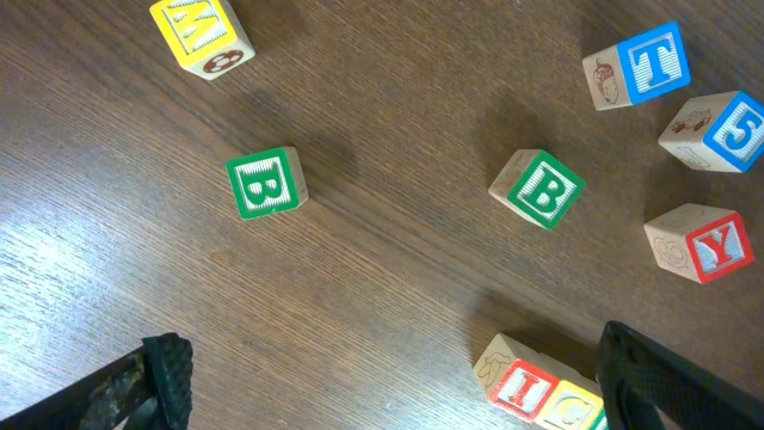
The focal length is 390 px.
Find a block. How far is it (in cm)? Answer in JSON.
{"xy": [635, 71], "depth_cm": 18.4}
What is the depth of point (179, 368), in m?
0.084
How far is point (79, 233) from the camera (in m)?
0.220
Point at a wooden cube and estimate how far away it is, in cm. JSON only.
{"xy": [696, 234], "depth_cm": 19.9}
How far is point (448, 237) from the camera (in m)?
0.226
